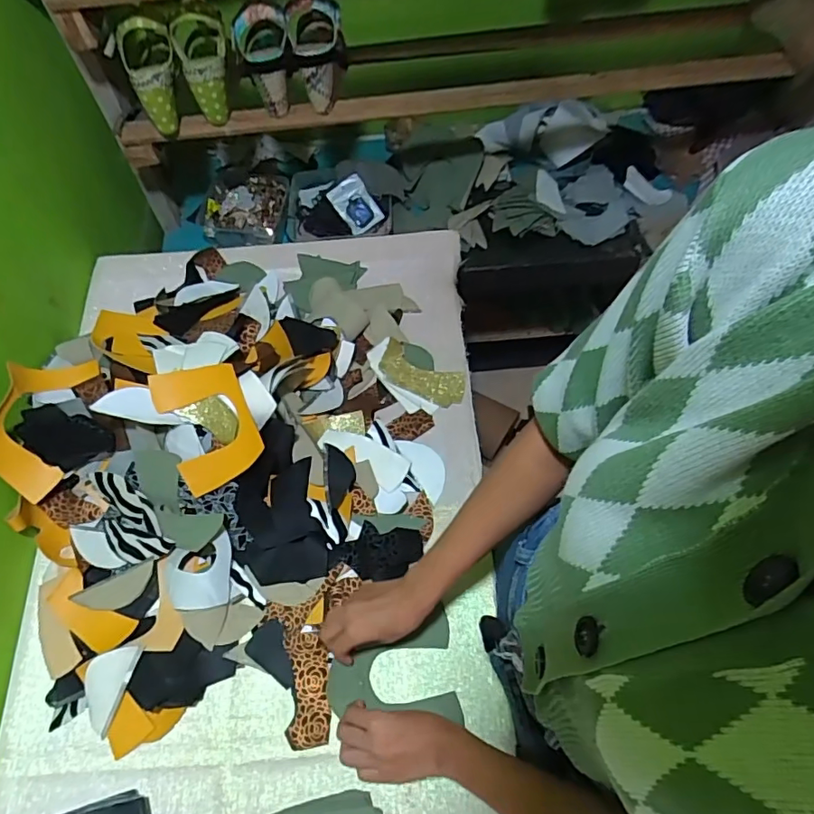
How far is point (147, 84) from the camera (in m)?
0.782
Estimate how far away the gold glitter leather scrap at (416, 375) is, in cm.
78.6
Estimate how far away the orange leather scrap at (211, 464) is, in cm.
66.3
